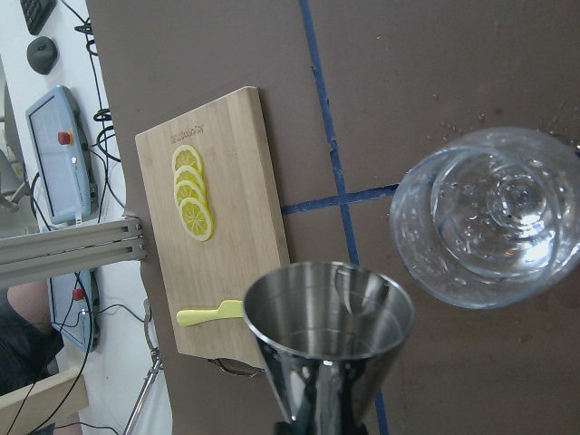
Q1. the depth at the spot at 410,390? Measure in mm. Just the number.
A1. 409

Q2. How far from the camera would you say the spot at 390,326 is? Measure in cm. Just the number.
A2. 16.4

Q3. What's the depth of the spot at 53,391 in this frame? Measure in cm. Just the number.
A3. 109.7

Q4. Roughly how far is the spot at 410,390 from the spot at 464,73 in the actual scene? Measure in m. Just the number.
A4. 0.292

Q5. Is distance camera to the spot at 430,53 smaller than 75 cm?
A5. yes

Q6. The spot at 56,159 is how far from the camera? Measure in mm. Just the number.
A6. 995

